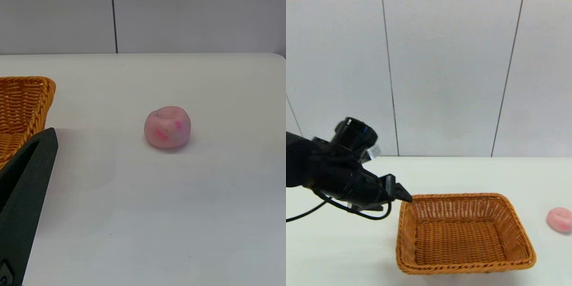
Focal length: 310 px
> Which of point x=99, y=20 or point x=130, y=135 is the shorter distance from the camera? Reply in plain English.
Point x=130, y=135 is closer to the camera.
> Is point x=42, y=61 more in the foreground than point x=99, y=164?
No
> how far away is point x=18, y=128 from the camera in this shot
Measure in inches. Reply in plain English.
I'd estimate 18.2 inches.
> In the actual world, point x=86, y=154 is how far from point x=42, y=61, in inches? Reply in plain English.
Looks like 13.2 inches.
